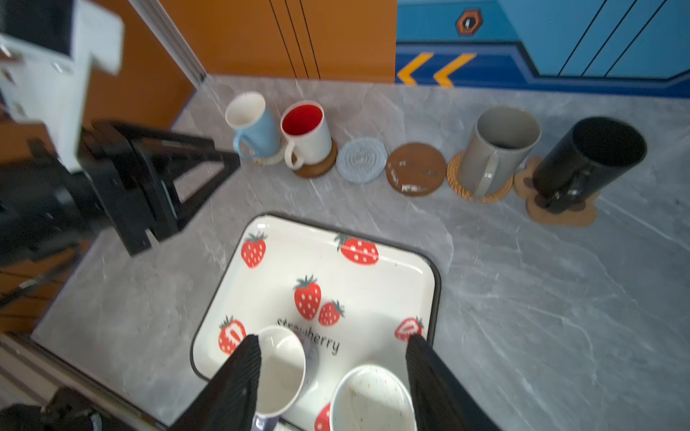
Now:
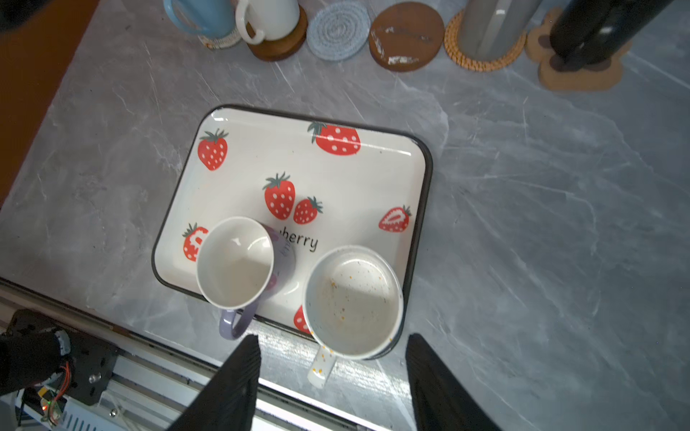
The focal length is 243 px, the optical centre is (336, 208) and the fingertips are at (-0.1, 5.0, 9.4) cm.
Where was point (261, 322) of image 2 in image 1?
[284, 425]
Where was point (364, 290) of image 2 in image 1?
[381, 401]
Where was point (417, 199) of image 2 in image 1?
[429, 313]
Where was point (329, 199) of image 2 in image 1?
[351, 304]
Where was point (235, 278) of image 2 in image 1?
[268, 380]
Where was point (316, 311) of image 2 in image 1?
[339, 424]
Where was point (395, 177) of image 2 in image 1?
[408, 290]
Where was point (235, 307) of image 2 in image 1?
[269, 415]
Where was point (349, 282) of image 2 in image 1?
[368, 390]
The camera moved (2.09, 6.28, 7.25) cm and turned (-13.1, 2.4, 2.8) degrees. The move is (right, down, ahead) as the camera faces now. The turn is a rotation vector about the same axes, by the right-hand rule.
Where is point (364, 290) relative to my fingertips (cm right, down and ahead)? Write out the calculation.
Same point in image 1: (381, 401)
Lens distortion: small, but non-square pixels can throw off triangulation
Depth by eye: about 29.5 cm
Right of the camera: about 3.3 cm
Down from the camera: about 9.4 cm
Offset = (right, down, depth) - fingertips = (3.3, 9.4, 29.5) - (-0.1, 5.0, 9.4) = (3.4, 4.4, 20.1) cm
Between the fingers? no
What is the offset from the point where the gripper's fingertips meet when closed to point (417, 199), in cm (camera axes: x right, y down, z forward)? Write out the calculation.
Same point in image 1: (429, 313)
Lens distortion: small, but non-square pixels can throw off triangulation
Depth by eye: about 30.7 cm
Right of the camera: about 10.3 cm
Down from the camera: about -1.0 cm
Offset = (right, down, depth) - fingertips = (10.3, -1.0, 30.7) - (-0.1, 5.0, 9.4) = (10.4, -6.0, 21.3) cm
Between the fingers? no
